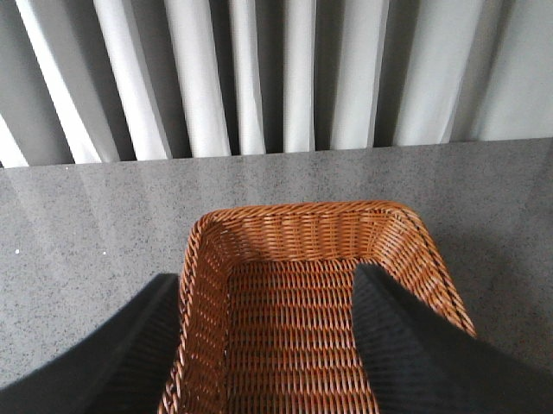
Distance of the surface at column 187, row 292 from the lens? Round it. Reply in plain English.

The camera is 39 cm from the surface at column 187, row 292.

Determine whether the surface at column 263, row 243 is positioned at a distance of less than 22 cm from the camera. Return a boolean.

false

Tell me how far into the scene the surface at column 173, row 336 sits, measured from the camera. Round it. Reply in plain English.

10 cm.

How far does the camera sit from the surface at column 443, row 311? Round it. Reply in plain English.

Estimated at 37 cm.

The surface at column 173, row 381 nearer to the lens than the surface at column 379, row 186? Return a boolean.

true

